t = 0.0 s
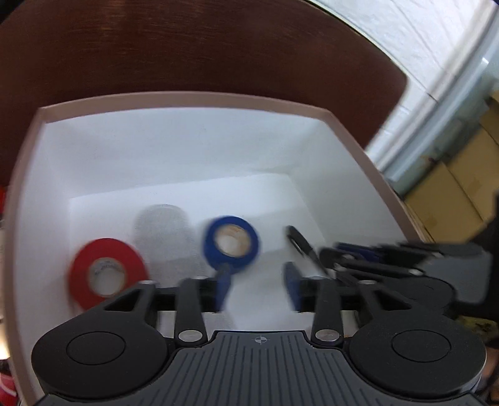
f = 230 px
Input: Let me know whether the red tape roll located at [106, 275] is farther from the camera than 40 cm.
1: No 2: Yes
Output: 1: No
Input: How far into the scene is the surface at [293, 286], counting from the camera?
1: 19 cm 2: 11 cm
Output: 2: 11 cm
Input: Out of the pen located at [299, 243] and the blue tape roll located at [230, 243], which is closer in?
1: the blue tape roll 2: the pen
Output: 1: the blue tape roll
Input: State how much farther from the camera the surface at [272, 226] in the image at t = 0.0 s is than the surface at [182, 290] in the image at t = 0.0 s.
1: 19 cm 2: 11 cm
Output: 1: 19 cm
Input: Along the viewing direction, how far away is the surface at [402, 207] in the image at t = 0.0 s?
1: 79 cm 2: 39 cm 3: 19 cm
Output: 3: 19 cm
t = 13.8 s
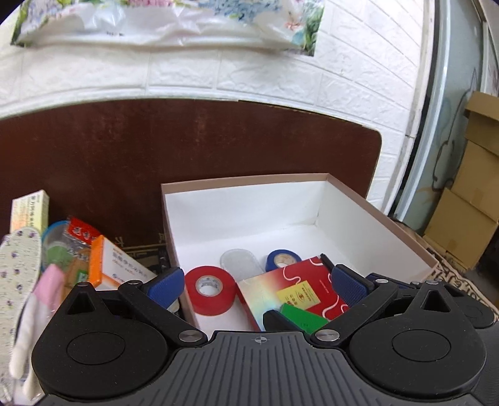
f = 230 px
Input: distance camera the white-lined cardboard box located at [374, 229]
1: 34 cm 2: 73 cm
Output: 1: 34 cm
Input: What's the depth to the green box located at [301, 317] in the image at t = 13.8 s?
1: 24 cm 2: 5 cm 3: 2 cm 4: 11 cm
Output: 1: 24 cm
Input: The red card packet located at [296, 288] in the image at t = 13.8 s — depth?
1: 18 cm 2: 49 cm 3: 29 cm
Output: 3: 29 cm
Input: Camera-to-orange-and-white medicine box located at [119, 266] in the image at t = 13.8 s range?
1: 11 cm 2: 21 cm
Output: 2: 21 cm
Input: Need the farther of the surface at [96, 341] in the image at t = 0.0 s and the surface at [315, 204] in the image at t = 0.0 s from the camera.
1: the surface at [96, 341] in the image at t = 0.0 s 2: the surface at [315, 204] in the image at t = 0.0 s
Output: 2: the surface at [315, 204] in the image at t = 0.0 s
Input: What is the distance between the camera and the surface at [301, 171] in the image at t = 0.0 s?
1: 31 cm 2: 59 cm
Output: 1: 31 cm
